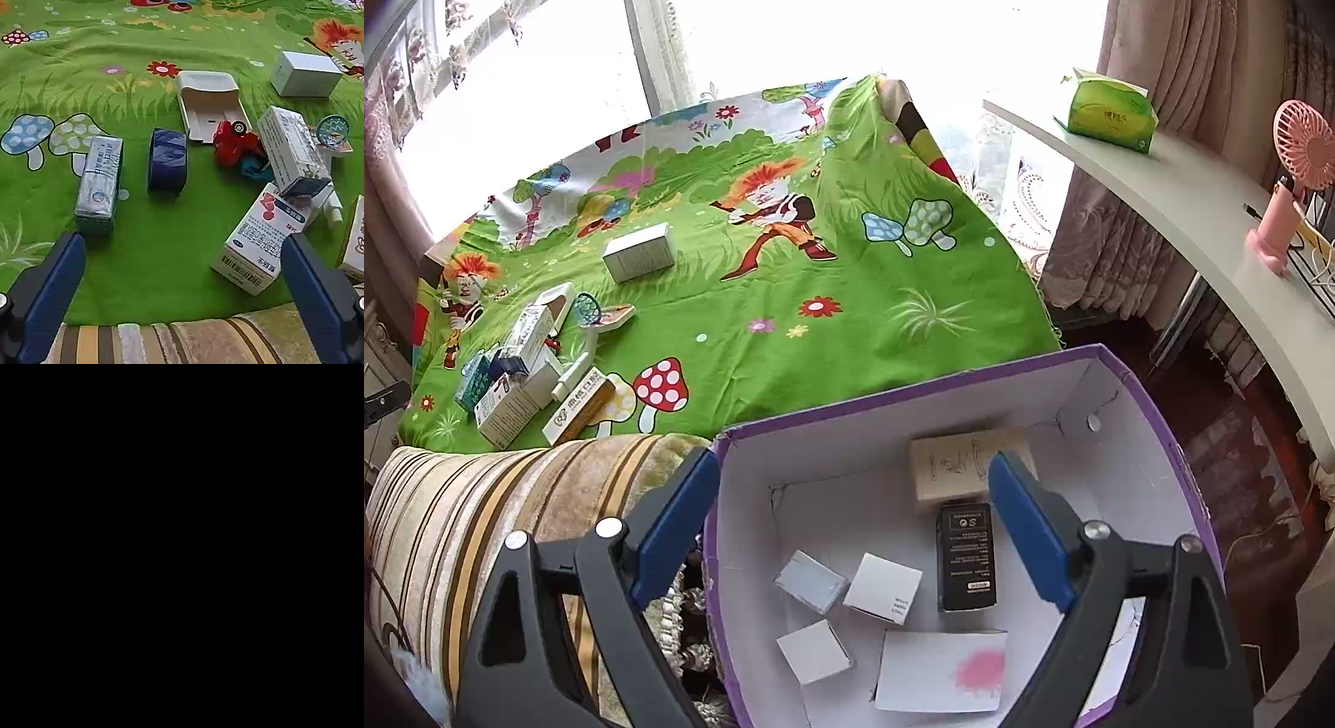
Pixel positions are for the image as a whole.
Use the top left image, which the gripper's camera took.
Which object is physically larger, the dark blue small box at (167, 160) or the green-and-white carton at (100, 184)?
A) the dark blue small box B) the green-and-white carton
B
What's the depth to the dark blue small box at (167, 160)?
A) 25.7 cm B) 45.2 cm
A
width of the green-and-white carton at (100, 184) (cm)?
2.7 cm
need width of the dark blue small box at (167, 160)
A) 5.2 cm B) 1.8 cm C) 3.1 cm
C
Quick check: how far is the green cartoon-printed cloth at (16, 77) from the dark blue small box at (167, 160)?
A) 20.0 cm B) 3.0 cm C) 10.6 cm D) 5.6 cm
A
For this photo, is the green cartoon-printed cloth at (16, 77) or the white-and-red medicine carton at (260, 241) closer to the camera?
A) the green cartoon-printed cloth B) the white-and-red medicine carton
B
